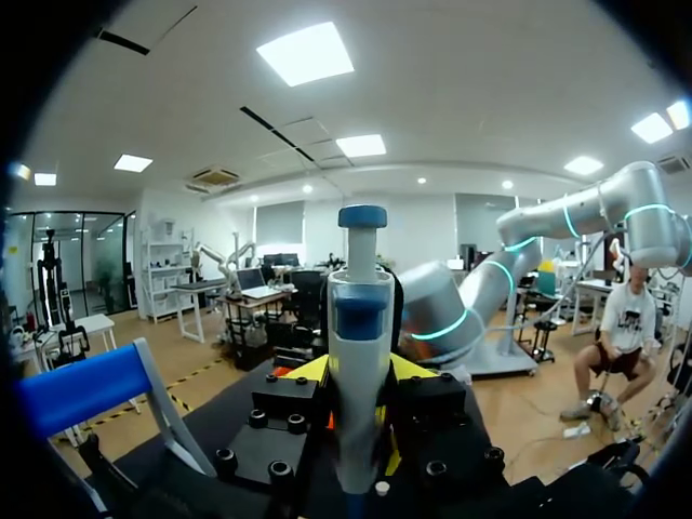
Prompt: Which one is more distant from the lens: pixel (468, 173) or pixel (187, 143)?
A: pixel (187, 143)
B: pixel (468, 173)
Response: B

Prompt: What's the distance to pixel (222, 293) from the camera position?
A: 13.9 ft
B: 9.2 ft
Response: A

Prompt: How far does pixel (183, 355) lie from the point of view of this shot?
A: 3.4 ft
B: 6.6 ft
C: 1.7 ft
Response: B

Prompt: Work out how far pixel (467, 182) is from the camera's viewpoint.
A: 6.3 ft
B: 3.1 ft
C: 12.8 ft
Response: C

